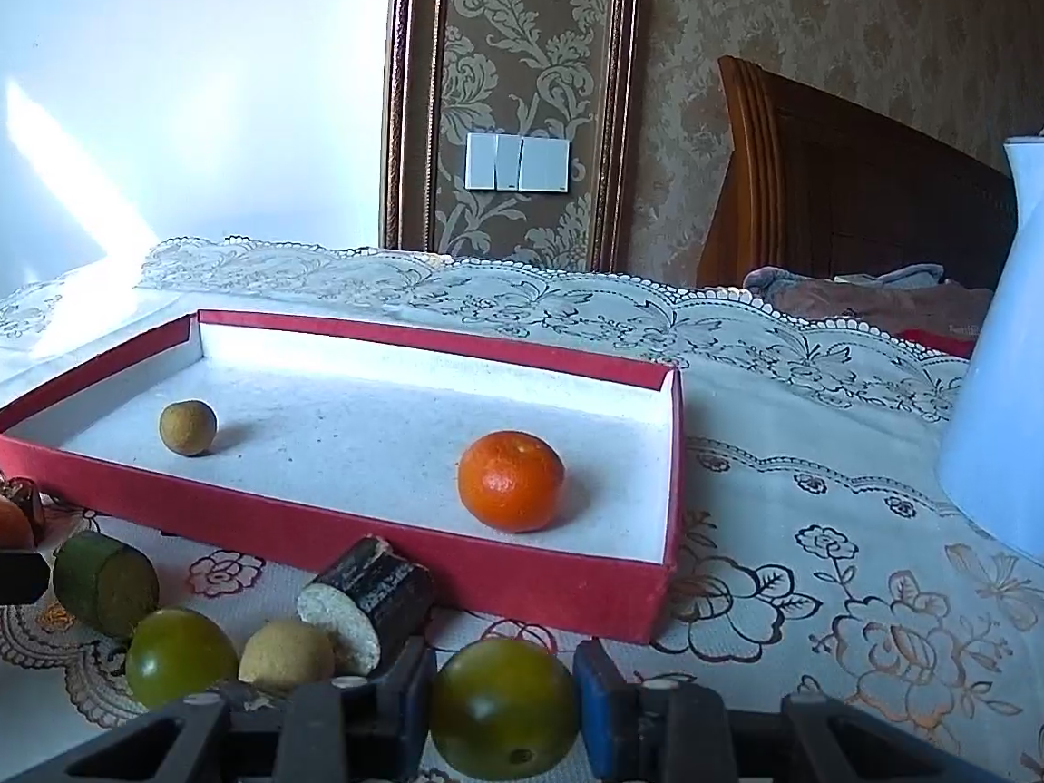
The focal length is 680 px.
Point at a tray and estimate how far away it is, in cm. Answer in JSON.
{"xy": [346, 423], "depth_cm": 34.9}
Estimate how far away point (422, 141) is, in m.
0.890
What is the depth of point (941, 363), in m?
0.539
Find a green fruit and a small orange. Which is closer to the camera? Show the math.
Green fruit: at (502, 709), depth ≈ 12.0 cm
Small orange: at (512, 476), depth ≈ 25.7 cm
Depths: 12.0 < 25.7
Answer: green fruit
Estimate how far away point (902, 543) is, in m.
0.284
